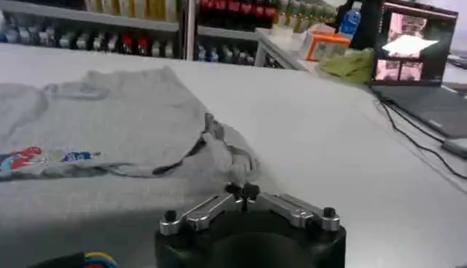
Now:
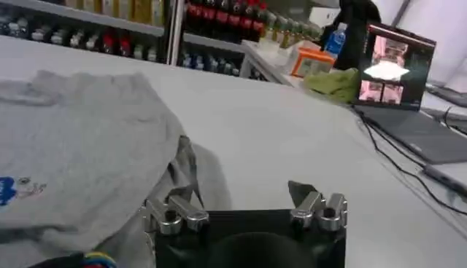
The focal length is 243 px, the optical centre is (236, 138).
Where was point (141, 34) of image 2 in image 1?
[157, 31]
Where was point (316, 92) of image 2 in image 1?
[332, 75]
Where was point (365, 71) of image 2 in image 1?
[381, 50]
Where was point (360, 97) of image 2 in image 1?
[377, 77]
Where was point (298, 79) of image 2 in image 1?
[314, 63]
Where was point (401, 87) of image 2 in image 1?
[421, 63]
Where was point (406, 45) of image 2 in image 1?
[424, 20]
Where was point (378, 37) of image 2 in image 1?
[394, 14]
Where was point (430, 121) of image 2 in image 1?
[452, 96]
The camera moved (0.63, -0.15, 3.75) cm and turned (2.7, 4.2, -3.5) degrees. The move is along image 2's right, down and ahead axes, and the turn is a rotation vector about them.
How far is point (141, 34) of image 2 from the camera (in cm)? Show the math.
Same point in image 1: (157, 31)
Lens distortion: small
Corrected for the turn = (157, 31) rotated by (-2.7, -4.2, 3.5) degrees = (145, 37)
Shift in x = 145 − 141 = 4 px, too small to triangulate
Depth ≈ 136.7 cm
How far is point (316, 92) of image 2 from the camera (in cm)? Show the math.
Same point in image 1: (332, 75)
Lens distortion: small
Corrected for the turn = (332, 75) rotated by (-2.7, -4.2, 3.5) degrees = (314, 94)
Shift in x = 314 − 316 = -2 px, too small to triangulate
Depth ≈ 77.2 cm
